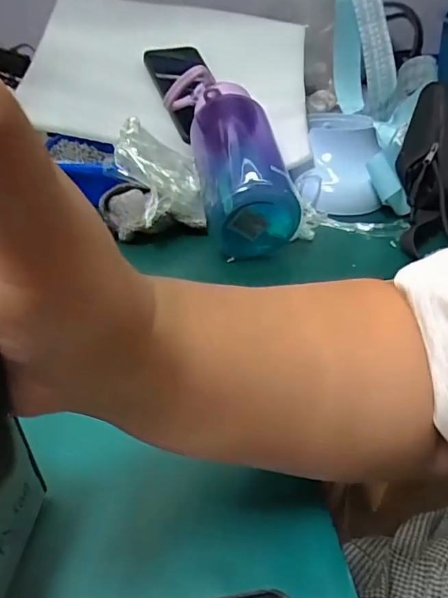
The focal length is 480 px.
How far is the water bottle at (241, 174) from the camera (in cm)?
49.3
